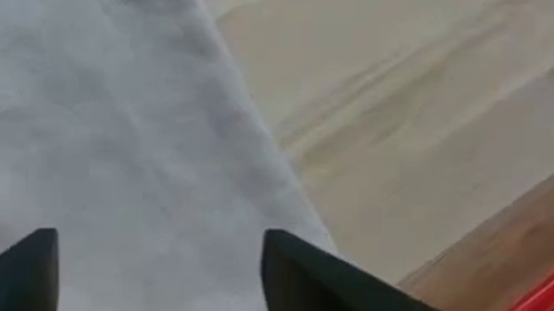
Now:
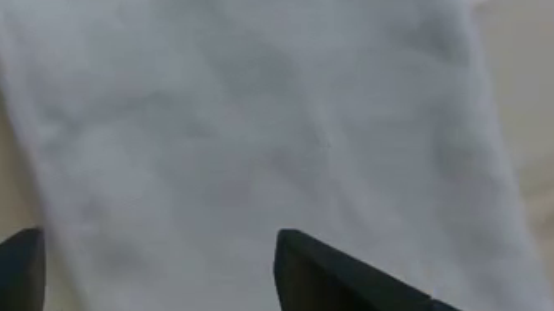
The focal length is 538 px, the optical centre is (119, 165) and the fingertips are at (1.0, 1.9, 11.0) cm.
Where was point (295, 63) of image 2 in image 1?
[102, 76]
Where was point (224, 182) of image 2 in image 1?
[68, 170]
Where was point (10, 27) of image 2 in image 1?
out of view
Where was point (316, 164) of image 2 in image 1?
[132, 146]
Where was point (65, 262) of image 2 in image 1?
out of view
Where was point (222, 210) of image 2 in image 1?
[71, 191]
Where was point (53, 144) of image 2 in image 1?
out of view
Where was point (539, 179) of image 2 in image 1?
[289, 129]
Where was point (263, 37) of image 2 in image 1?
[75, 60]
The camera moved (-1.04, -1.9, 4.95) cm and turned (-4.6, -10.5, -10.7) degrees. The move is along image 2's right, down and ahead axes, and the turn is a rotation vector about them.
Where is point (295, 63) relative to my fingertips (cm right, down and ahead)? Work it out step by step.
Match in image 1: (102, 76)
Lens distortion: small
Corrected for the turn = (102, 76) rotated by (4.6, 10.5, 10.7) degrees = (223, 37)
Parallax in x = 223 - 295 = -72 px
Pixels from centre = 223 - 119 = 104 px
Depth = (focal length · move right - pixels from centre · move ahead) / parallax = (538 · (-1.04) - 104 · 4.95) / (-72) = (-559.52 - 514.8) / (-72) = -1074.32 / (-72) = 14.9 cm
Right of the camera = (x - centre x) · depth / focal length = (295 - 119) · 14.9 / 538 = 4.9 cm
Down from the camera = (y - centre y) · depth / focal length = (63 - 165) · 14.9 / 538 = -2.8 cm
From the fingertips = (right, down, depth) - fingertips = (4.9, -2.8, 14.9) - (1.0, 1.9, 11.0) = (3.9, -4.7, 3.9) cm
Between the fingers? no
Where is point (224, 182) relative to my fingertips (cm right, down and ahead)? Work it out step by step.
Match in image 1: (68, 170)
Lens distortion: small
Corrected for the turn = (68, 170) rotated by (4.6, 10.5, 10.7) degrees = (170, 127)
Parallax in y = 127 - 182 = -55 px
Pixels from centre = 127 - 165 = -38 px
Depth = (focal length · move down - pixels from centre · move ahead) / parallax = (538 · (-1.9) - (-38) · 4.95) / (-55) = (-1022.2 - (-188.1)) / (-55) = -834.1 / (-55) = 15.2 cm
Right of the camera = (x - centre x) · depth / focal length = (224 - 119) · 15.2 / 538 = 3.0 cm
Down from the camera = (y - centre y) · depth / focal length = (182 - 165) · 15.2 / 538 = 0.5 cm
From the fingertips = (right, down, depth) - fingertips = (3.0, 0.5, 15.2) - (1.0, 1.9, 11.0) = (2.0, -1.4, 4.2) cm
Between the fingers? no
